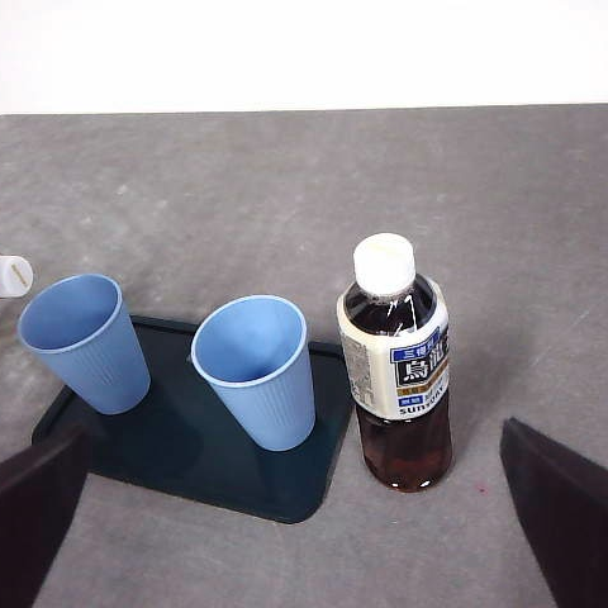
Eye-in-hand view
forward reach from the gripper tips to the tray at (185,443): 29.3 cm
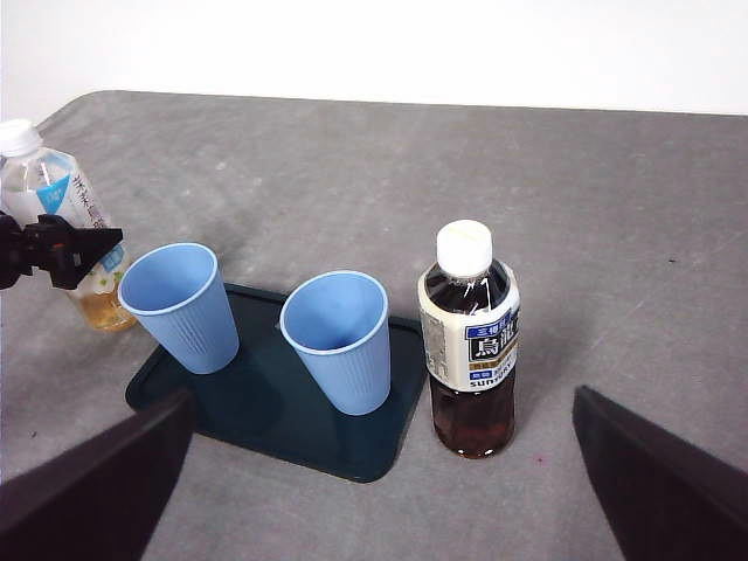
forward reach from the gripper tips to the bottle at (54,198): 33.6 cm
